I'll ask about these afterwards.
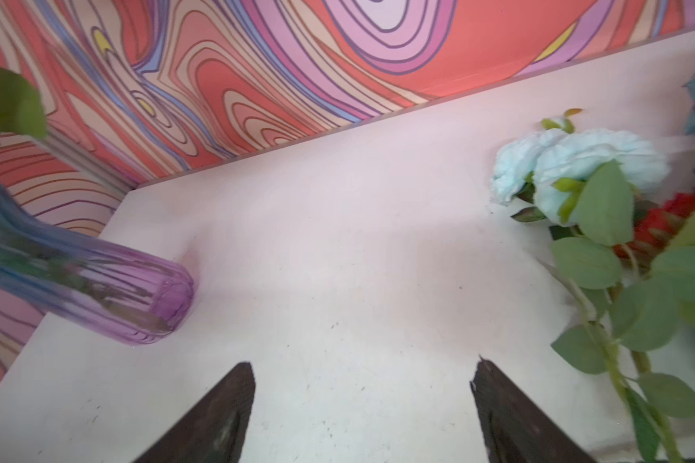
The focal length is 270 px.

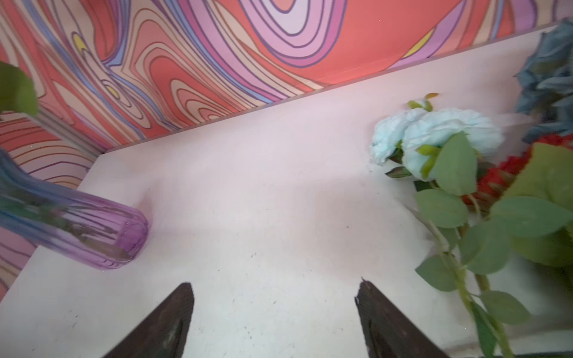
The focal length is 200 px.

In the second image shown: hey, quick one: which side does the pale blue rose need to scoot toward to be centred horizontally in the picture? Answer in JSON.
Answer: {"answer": "left"}
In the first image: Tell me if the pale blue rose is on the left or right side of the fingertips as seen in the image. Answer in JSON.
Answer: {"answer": "right"}
